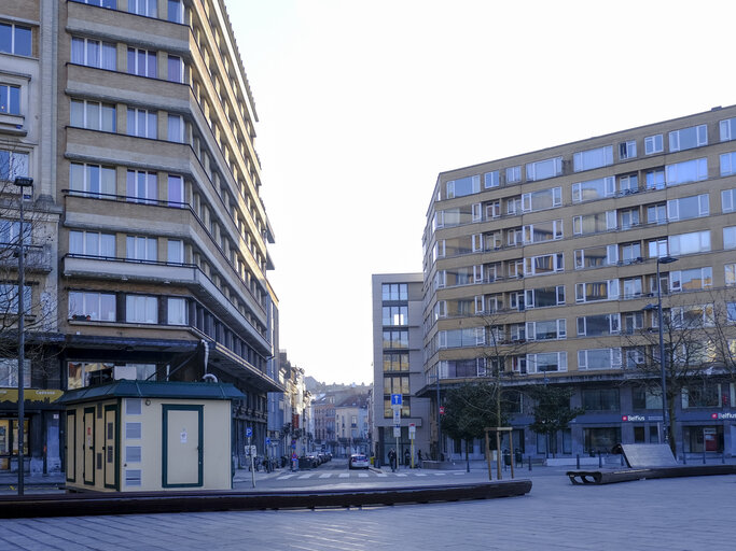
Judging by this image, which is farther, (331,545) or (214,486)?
(214,486)

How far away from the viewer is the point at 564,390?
6489cm

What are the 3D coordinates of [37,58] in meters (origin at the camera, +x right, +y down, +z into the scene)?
(-16.59, -10.89, 43.58)

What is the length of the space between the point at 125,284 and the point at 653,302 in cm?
3915

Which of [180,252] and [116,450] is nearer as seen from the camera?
[116,450]

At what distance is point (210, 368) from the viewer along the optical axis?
56.6 m

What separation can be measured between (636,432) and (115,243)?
139 ft

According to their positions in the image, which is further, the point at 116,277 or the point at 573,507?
the point at 116,277

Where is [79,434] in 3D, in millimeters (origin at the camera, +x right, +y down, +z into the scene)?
(-7927, 4363, 23877)

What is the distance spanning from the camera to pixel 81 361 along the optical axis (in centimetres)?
4415

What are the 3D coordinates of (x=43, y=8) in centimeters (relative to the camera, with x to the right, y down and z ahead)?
(-1637, -1352, 4387)

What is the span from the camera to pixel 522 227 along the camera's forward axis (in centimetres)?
7318

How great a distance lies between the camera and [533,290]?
71.8 metres

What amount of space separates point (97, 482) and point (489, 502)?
9933 mm

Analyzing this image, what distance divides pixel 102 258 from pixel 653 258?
134ft

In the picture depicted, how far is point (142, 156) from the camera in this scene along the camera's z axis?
45.1 m

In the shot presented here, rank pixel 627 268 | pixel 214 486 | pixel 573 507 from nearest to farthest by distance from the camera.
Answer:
pixel 573 507, pixel 214 486, pixel 627 268

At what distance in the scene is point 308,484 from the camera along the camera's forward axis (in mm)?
37086

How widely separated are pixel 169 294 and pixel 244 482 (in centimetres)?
1069

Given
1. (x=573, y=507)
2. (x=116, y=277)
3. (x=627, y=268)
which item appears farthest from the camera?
(x=627, y=268)

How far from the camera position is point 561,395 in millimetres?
61817

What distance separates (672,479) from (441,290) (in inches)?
1869

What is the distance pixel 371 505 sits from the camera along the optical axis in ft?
60.8
